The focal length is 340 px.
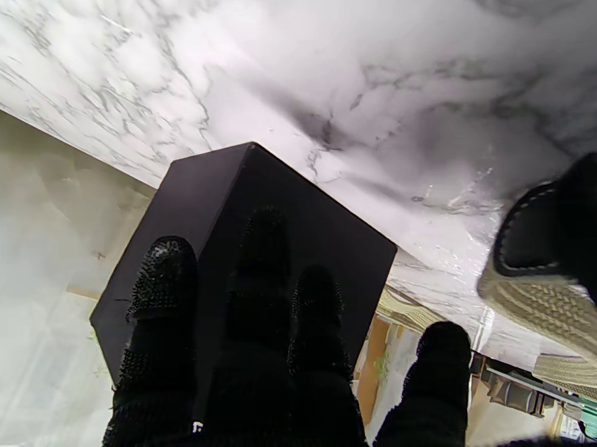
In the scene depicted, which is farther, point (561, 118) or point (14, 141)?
point (14, 141)

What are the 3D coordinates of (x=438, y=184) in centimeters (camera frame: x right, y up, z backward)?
(6.0, 1.7, -14.3)

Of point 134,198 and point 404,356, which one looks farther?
point 404,356

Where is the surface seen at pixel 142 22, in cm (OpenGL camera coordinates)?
(-5.5, 7.1, -12.1)

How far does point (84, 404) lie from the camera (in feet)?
1.667

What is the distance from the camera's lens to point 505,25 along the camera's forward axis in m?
0.069

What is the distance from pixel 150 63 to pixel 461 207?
0.152 m

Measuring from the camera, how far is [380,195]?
18.1 centimetres

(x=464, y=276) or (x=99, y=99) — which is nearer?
(x=99, y=99)

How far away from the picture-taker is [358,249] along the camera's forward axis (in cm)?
23.1

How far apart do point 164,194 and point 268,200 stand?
113mm

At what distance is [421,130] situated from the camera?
0.374 ft

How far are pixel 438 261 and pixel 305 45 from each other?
0.674 feet

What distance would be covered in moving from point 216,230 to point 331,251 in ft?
0.254

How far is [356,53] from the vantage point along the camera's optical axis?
0.094 metres

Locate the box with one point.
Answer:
(291, 230)

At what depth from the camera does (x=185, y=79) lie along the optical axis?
5.80 inches

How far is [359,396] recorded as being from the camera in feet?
3.563
